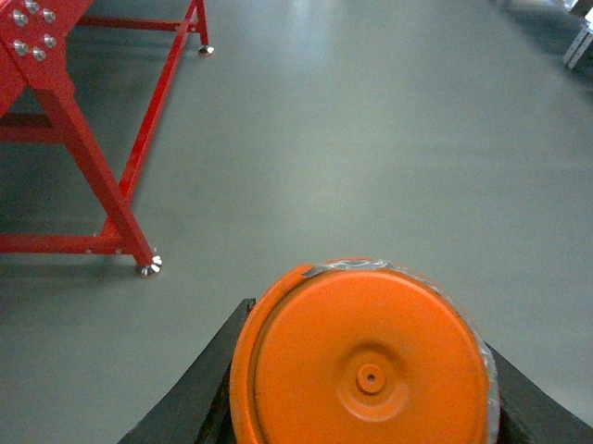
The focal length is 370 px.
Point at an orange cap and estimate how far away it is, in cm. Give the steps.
Position in the image: (357, 356)
Endpoints: (234, 354), (480, 354)
Span in pixels = 480 - 234 = 246 px
Physical span ~ 4.3 cm
Distance = focal length * physical span / span in pixels = 370 * 4.3 / 246 = 6.5 cm
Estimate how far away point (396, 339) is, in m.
0.07
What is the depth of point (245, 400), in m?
0.06
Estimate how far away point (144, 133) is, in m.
1.35
